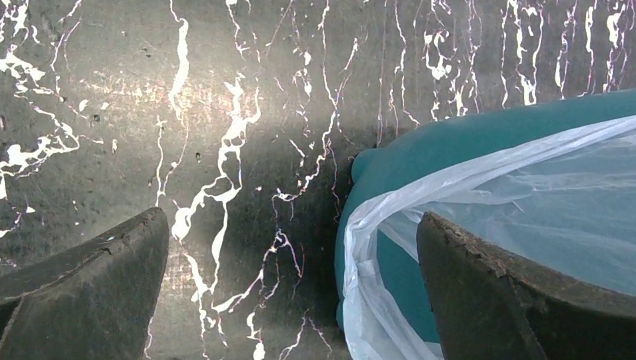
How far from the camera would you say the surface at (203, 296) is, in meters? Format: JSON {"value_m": 0.285}
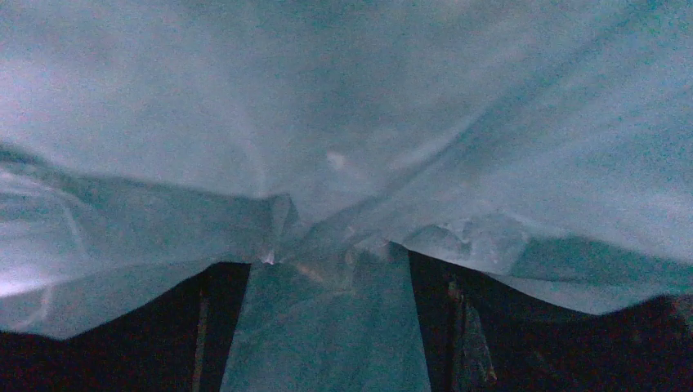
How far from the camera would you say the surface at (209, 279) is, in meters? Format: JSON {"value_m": 0.104}
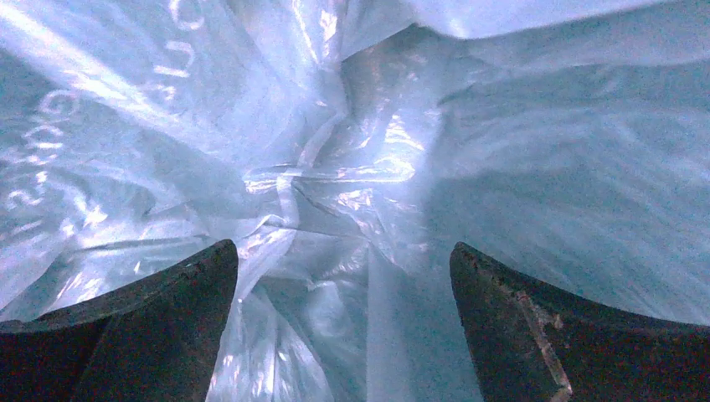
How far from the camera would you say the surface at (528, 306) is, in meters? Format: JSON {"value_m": 0.085}
